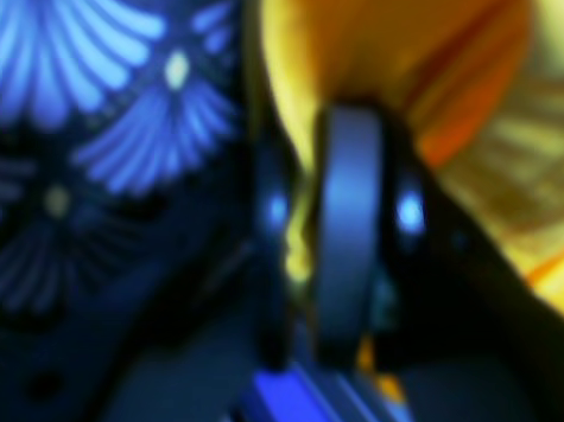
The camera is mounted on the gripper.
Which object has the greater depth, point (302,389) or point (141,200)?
point (302,389)
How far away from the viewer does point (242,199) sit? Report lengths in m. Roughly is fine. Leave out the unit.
0.09
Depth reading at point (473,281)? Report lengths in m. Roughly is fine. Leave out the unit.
0.08
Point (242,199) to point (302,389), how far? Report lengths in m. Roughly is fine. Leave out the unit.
0.27
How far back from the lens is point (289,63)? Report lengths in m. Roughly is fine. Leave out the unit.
0.10
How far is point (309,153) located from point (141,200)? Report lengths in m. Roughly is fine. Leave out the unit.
0.03
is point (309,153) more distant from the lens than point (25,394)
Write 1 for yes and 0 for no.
1
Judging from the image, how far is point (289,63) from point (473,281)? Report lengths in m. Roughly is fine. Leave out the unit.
0.04
